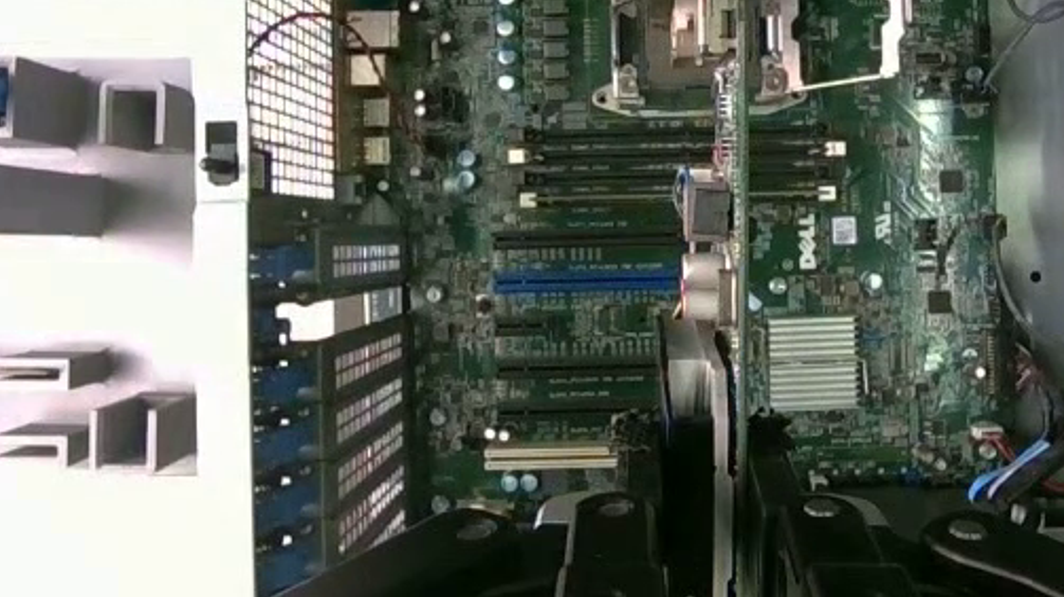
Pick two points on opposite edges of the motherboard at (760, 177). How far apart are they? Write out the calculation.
True span ≈ 29.3 cm
Endpoints: (386, 198), (990, 165)
Apparent span = sqrt((990 - 386)^2 + (198 - 165)^2) = 605 px
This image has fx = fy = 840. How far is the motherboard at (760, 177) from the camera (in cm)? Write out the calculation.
Depth = focal length * true span / apparent span = 840 * 29.3 / 605 = 40.7 cm
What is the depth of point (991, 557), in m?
0.096
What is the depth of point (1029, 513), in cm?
35.4
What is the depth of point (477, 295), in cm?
40.2
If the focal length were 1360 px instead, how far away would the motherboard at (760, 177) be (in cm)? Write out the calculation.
Depth = focal length * true span / apparent span = 1360 * 29.3 / 605 = 65.9 cm
